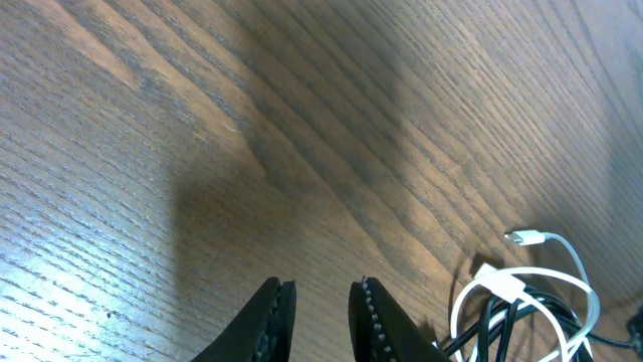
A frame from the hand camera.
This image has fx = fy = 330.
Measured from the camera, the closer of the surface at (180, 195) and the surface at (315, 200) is the surface at (180, 195).
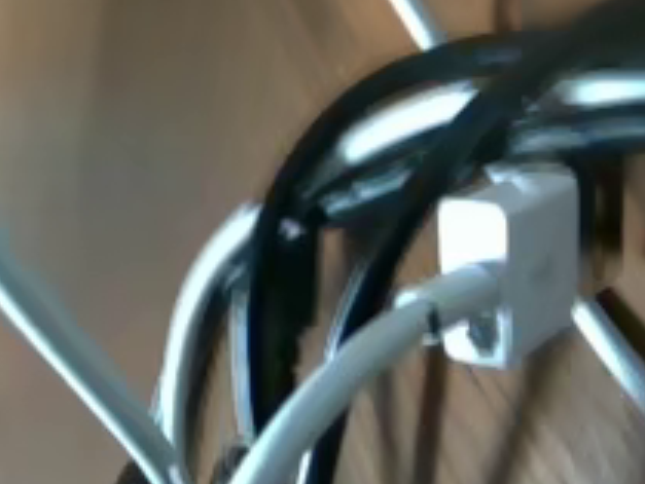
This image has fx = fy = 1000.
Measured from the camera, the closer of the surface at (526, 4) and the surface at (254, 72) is the surface at (526, 4).
